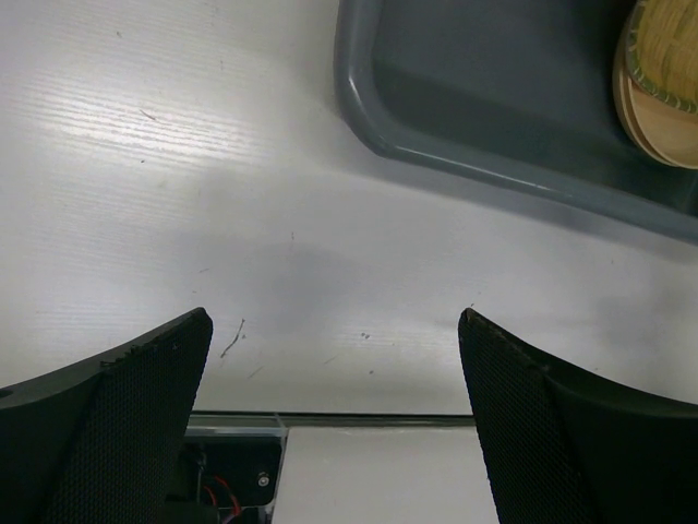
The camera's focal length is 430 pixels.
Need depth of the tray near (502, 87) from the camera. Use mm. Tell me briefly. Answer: About 404 mm.
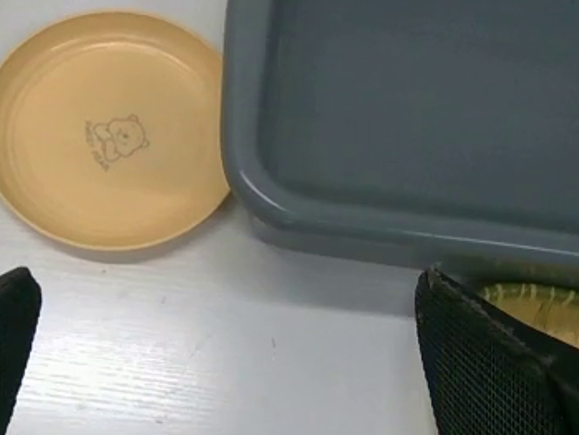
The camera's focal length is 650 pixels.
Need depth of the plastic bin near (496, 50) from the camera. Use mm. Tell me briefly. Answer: About 590 mm.
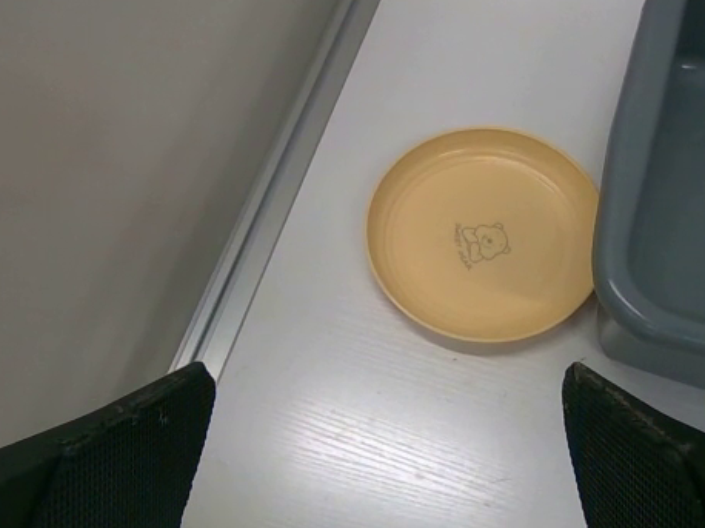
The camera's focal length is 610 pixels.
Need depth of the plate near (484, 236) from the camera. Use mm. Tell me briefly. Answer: About 507 mm.
